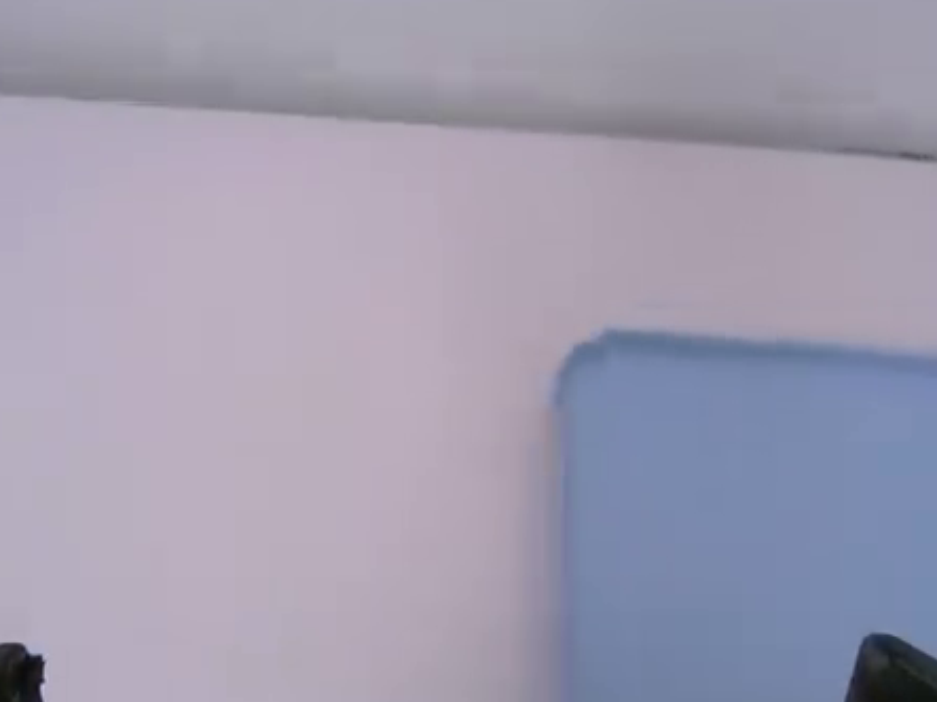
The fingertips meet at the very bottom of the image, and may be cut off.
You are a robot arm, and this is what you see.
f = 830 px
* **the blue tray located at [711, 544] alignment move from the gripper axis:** right 10.3cm, down 12.2cm
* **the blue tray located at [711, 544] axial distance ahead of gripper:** 19.0cm
